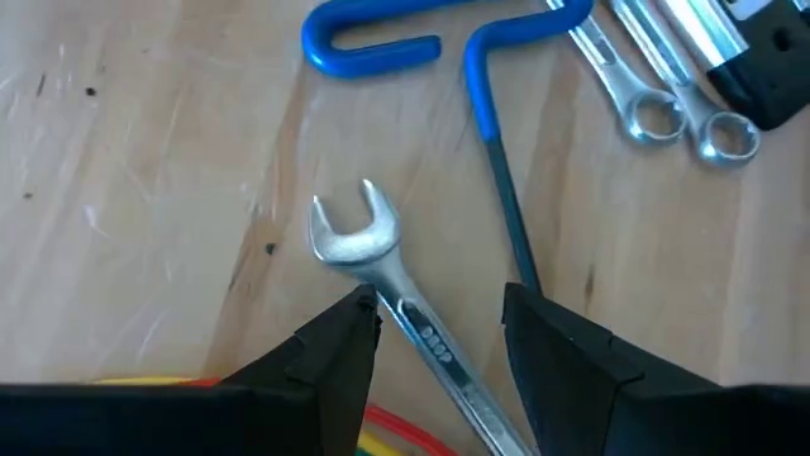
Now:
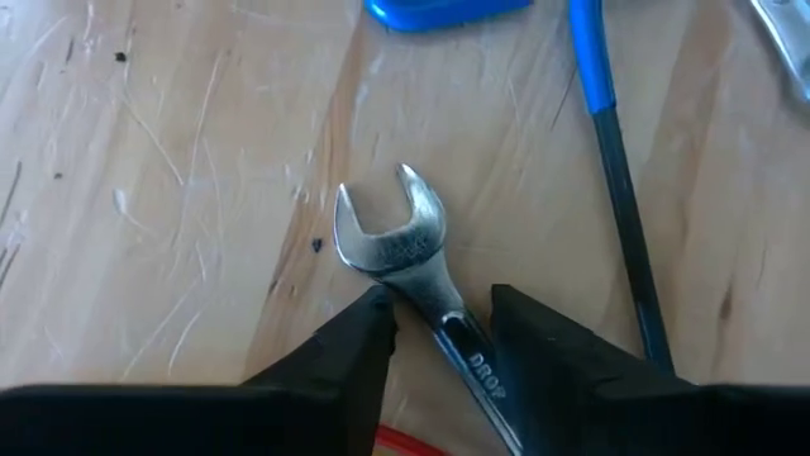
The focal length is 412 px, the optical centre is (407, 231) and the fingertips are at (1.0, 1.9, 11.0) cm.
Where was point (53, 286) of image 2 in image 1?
[24, 293]
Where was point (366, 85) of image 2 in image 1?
[308, 119]
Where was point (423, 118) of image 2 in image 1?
[355, 144]
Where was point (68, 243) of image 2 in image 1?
[39, 254]
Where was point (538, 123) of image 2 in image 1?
[445, 148]
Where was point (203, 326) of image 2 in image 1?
[168, 322]
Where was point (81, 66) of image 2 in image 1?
[52, 99]
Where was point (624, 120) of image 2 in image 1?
[507, 147]
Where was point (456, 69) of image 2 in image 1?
[380, 106]
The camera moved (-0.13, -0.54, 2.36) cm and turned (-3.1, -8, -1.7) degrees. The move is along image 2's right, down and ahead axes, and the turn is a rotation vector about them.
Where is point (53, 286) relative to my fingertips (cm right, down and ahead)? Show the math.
In image 1: (24, 293)
Lens distortion: small
Without the rotation = (24, 293) rotated by (3.1, 8, 1.7) degrees = (120, 256)
Disparity in x = 120 − 53 = 67 px
Pixels from centre = 120 − 407 = -287 px
Depth = (focal length × move right − pixels from centre × move ahead) ÷ disparity = (412 × (-0.13) − (-287) × 2.36) ÷ 67 = (-53.56 − (-677.32)) ÷ 67 = 623.76 ÷ 67 = 9.3 cm
Right of the camera = (x − centre x) × depth ÷ focal length = (53 − 407) × 9.3 ÷ 412 = -8.0 cm
Down from the camera = (y − centre y) × depth ÷ focal length = (286 − 231) × 9.3 ÷ 412 = 1.2 cm
Offset = (right, down, depth) − fingertips = (-8.0, 1.2, 9.3) − (1.0, 1.9, 11.0) = (-9.0, -0.7, -1.7) cm
Would closing now pinch that exact spot? no
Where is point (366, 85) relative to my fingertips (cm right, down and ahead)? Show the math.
In image 1: (308, 119)
Lens distortion: small
Without the rotation = (308, 119) rotated by (3.1, 8, 1.7) degrees = (370, 95)
Disparity in y = 95 − 85 = 10 px
Pixels from centre = 95 − 231 = -136 px
Depth = (focal length × move down − pixels from centre × move ahead) ÷ disparity = (412 × (-0.54) − (-136) × 2.36) ÷ 10 = (-222.48 − (-320.96)) ÷ 10 = 98.48 ÷ 10 = 9.8 cm
Right of the camera = (x − centre x) × depth ÷ focal length = (366 − 407) × 9.8 ÷ 412 = -1.0 cm
Down from the camera = (y − centre y) × depth ÷ focal length = (85 − 231) × 9.8 ÷ 412 = -3.5 cm
Offset = (right, down, depth) − fingertips = (-1.0, -3.5, 9.8) − (1.0, 1.9, 11.0) = (-2.0, -5.4, -1.2) cm
Would closing now pinch that exact spot? no
